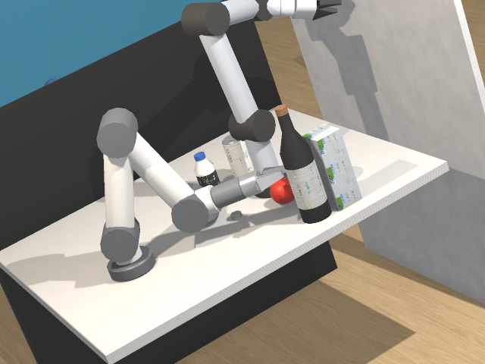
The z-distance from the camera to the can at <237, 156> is 3.50 m.
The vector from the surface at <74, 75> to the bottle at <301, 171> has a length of 0.87 m.
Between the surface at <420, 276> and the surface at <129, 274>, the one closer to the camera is the surface at <129, 274>.
